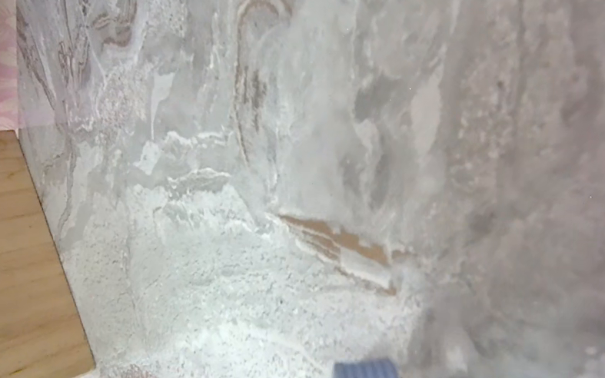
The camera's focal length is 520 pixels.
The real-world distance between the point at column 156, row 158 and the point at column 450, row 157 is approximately 160 mm.
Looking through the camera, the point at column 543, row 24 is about 91 mm away.
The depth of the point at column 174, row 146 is 223 mm.
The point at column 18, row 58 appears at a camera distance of 400 mm.
